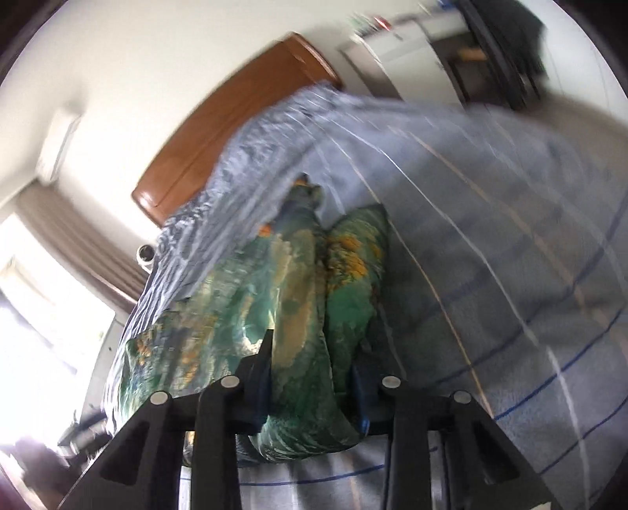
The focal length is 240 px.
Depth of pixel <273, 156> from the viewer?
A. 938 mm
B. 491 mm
A.
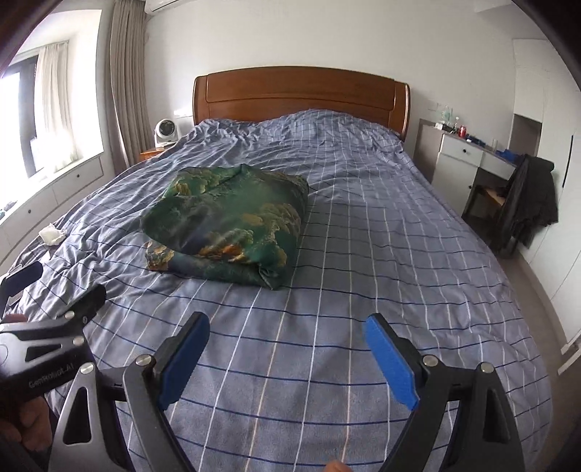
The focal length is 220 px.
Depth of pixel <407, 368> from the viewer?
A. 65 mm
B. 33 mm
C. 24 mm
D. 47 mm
A.
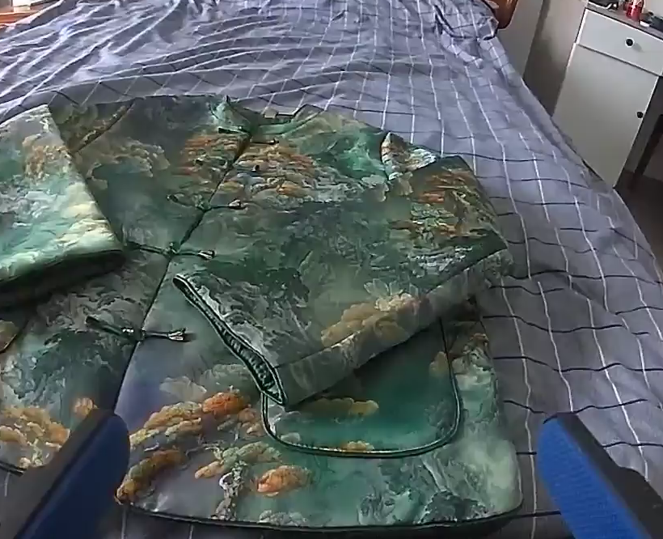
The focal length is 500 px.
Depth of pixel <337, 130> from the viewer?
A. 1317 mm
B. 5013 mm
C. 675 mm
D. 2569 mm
C.
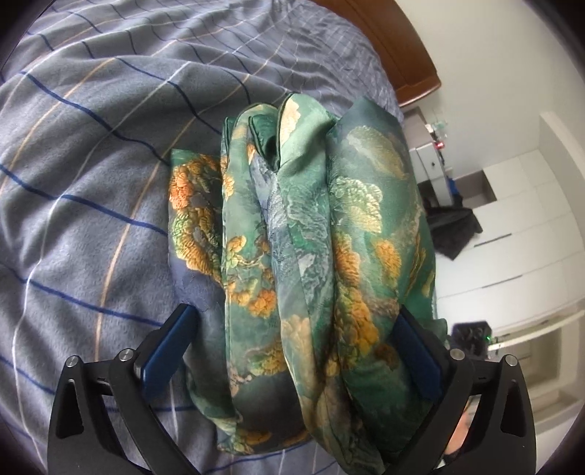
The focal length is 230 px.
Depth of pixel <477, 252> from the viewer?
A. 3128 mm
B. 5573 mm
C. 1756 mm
C.
